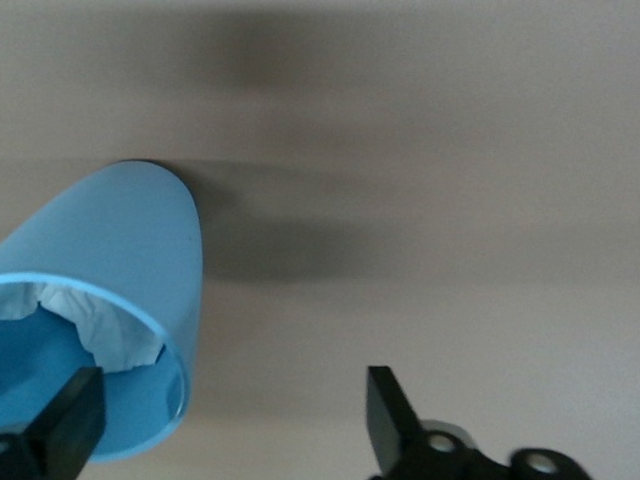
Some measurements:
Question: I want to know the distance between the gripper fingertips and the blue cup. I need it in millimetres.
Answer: 64 millimeters

